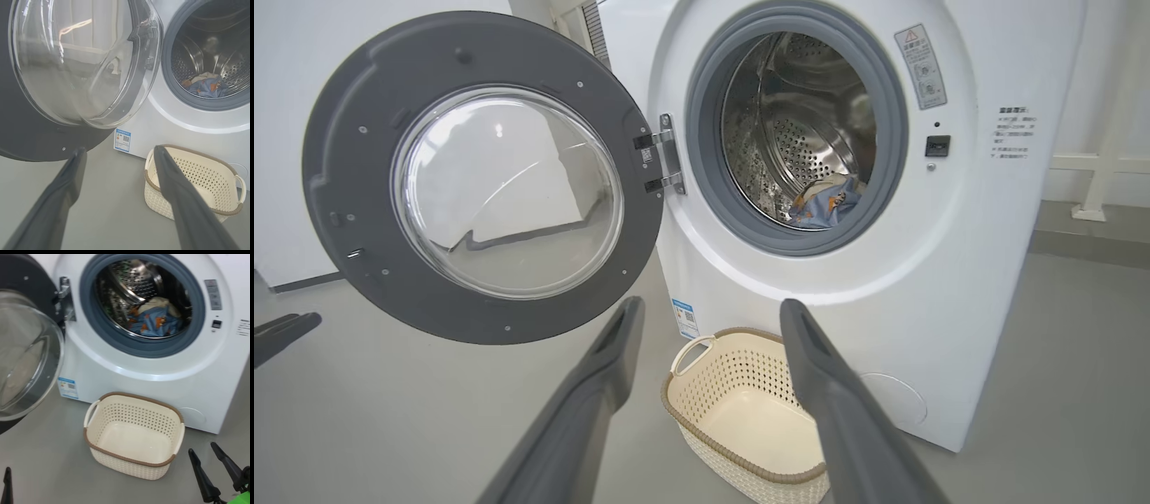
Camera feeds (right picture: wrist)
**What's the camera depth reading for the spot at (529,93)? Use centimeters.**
~41.3 cm

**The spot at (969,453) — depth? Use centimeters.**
~47.4 cm

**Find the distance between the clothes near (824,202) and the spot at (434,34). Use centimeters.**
~56.2 cm

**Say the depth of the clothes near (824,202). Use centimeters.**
~57.2 cm

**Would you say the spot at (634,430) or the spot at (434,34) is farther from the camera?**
the spot at (634,430)

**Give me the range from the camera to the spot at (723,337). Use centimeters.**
~61.5 cm

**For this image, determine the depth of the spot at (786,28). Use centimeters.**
~37.0 cm

